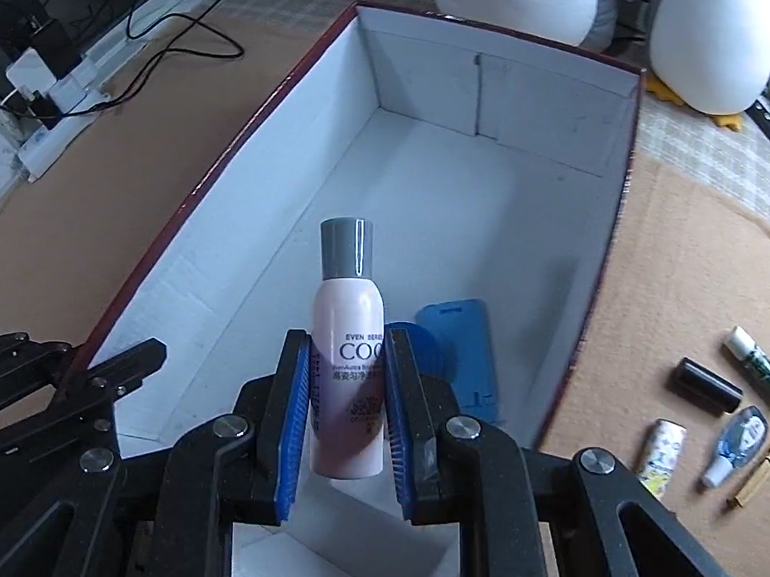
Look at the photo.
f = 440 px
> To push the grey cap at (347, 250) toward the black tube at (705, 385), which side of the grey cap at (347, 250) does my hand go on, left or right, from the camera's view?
left
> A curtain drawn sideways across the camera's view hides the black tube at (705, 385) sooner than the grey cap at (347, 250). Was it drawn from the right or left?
right
